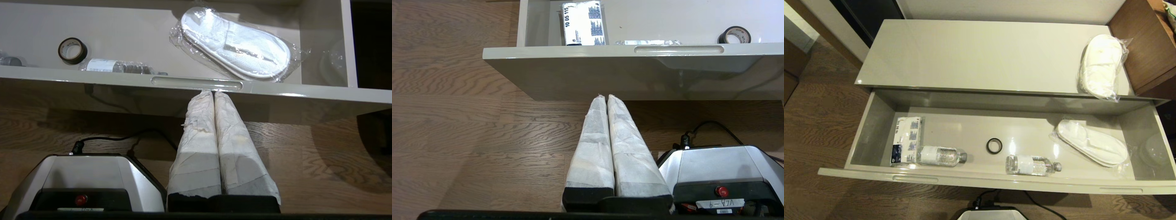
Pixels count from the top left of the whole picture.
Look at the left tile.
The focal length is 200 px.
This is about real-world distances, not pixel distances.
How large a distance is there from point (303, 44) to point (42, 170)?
0.770 m

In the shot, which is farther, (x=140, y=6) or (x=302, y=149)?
(x=302, y=149)

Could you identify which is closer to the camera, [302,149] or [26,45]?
[26,45]

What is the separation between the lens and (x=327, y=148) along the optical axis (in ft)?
2.713

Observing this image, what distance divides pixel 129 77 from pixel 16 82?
16.2cm

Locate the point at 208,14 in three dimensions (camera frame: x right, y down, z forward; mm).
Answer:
(29, -224, 478)

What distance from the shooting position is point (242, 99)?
0.920 feet

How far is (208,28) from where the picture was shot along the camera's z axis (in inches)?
18.57

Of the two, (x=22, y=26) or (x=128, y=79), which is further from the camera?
(x=22, y=26)

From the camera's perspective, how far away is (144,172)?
1.924 feet

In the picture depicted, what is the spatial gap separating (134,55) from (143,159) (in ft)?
1.552

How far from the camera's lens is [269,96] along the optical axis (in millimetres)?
262

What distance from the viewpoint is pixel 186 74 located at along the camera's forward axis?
48.5cm

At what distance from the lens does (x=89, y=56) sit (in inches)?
19.68

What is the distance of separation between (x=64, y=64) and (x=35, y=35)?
0.391ft

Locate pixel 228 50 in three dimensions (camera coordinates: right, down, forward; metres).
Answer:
(0.073, -0.133, 0.455)

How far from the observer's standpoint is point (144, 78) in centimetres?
26.0

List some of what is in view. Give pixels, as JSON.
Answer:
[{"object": "black cable", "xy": [118, 138]}]
